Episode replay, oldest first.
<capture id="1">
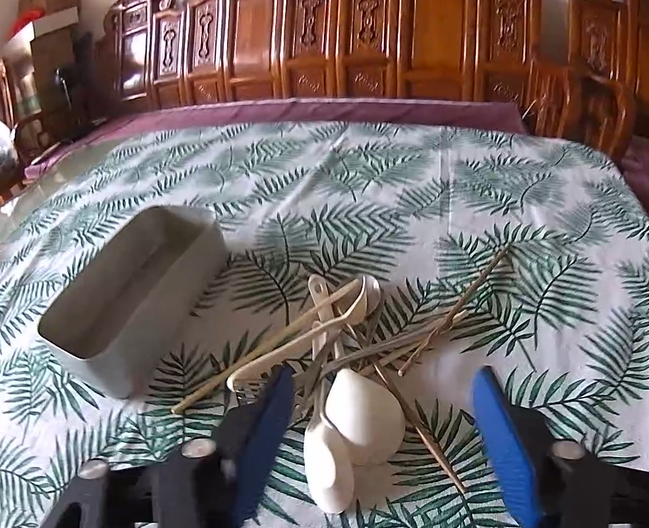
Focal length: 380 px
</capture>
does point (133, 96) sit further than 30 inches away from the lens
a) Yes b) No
a

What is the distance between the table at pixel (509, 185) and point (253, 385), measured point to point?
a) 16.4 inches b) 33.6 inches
a

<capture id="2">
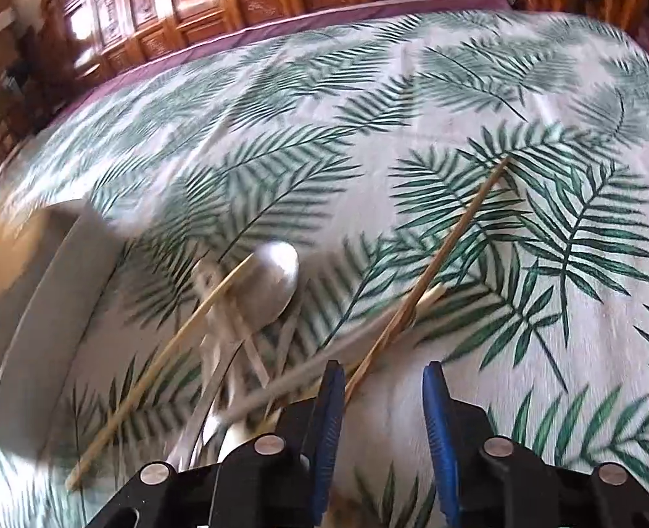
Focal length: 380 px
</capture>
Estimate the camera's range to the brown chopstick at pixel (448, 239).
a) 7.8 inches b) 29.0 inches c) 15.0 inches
a

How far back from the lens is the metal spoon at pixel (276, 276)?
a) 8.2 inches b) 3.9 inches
a

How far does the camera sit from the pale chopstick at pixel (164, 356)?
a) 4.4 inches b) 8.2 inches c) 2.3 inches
b

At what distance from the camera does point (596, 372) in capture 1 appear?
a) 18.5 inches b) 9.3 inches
b

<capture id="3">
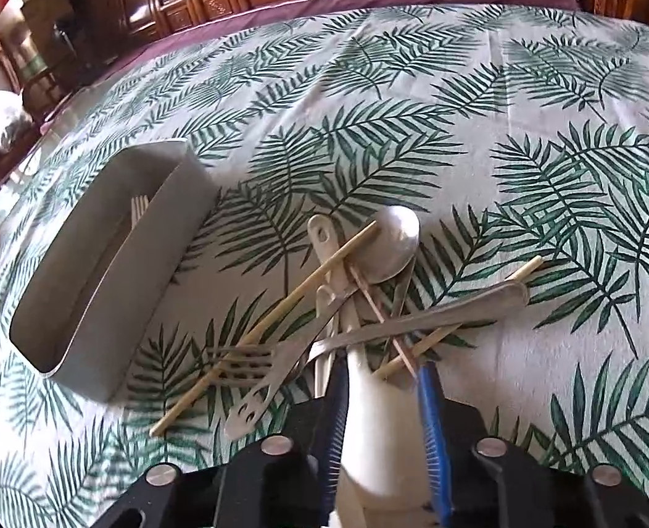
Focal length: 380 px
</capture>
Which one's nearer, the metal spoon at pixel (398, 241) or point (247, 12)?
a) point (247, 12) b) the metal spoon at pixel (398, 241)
b

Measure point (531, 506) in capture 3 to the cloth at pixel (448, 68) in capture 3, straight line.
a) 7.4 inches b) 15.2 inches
b

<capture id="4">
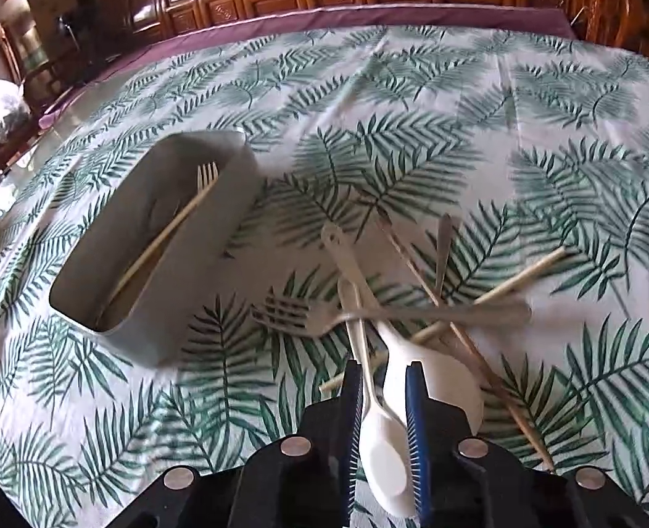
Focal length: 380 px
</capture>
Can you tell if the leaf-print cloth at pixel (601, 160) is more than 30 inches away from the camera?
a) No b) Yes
a

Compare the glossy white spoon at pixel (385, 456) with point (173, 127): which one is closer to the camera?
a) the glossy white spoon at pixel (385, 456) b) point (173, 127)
a

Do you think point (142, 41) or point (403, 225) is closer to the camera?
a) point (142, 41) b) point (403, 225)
b

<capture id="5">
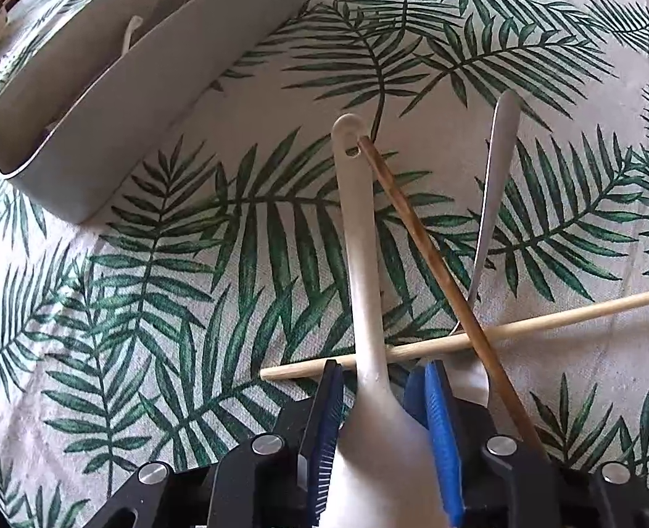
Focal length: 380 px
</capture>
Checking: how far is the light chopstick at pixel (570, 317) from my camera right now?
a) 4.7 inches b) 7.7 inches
a

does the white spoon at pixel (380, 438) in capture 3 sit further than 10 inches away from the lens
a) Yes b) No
b

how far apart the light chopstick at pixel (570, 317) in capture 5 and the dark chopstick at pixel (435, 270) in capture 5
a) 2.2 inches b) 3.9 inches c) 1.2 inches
a

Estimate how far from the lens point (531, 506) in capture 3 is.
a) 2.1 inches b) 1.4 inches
a

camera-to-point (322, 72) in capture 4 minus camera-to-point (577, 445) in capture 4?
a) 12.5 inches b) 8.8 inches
a

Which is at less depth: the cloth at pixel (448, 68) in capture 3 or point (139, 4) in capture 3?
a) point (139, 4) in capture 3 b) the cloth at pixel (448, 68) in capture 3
b

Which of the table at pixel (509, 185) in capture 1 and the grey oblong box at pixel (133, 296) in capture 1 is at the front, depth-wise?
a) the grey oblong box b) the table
a

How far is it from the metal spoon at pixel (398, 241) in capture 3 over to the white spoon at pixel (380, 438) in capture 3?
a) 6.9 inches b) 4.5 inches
b

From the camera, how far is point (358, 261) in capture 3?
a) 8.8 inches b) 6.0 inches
a

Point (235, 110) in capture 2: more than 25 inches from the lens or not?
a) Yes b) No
b

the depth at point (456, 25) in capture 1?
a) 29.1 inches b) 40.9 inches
b

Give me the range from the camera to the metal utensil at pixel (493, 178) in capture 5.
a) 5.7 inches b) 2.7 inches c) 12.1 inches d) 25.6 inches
a

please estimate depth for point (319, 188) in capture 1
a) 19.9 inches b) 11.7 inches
a

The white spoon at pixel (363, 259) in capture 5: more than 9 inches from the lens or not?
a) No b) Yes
a

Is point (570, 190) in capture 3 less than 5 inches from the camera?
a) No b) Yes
a

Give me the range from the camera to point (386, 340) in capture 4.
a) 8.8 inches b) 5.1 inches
a

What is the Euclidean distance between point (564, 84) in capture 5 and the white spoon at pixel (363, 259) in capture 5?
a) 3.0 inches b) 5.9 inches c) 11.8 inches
b

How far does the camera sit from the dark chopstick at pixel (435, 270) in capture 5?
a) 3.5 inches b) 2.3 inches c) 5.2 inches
c

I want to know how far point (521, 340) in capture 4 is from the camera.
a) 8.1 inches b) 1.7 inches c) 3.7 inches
a

